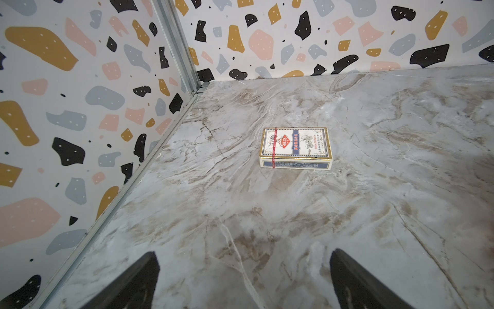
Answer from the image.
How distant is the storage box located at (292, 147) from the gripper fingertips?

The storage box sits 158 mm from the gripper's fingertips.

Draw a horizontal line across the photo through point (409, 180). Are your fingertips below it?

Yes.

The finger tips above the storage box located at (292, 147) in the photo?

No.

